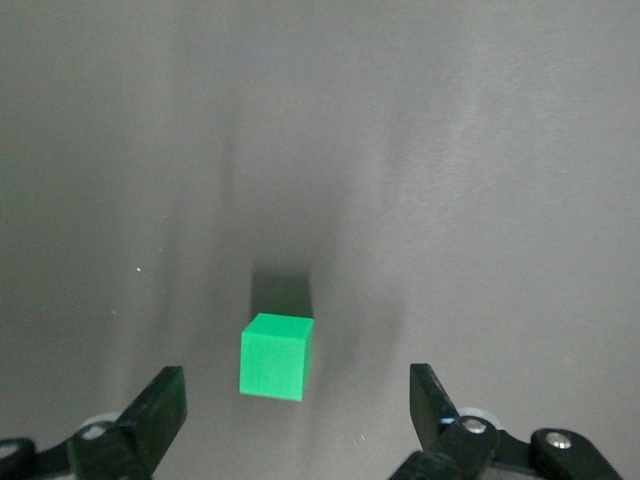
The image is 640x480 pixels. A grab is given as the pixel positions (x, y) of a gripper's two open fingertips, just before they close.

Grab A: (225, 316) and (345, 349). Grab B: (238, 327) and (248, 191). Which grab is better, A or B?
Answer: A

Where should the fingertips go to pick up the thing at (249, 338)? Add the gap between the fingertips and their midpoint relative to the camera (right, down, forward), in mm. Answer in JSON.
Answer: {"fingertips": [[237, 341], [330, 348]], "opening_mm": 55, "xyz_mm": [-23, 59, 226]}

